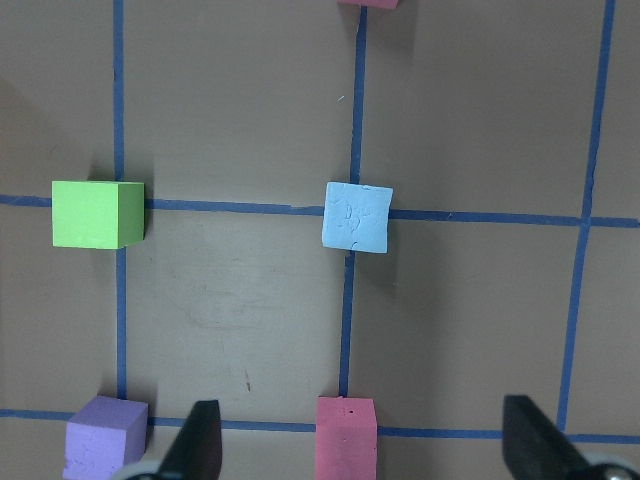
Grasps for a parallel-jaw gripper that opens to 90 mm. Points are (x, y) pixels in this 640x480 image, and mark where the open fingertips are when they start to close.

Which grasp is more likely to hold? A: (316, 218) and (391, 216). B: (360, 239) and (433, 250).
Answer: A

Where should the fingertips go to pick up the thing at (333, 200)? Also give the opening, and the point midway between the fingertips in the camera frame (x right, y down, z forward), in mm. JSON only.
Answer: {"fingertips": [[315, 211], [394, 219]], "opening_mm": 86, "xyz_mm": [33, -25, 503]}

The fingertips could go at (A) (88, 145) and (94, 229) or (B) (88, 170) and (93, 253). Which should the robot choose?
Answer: B

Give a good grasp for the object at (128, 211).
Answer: [[108, 252], [109, 172]]

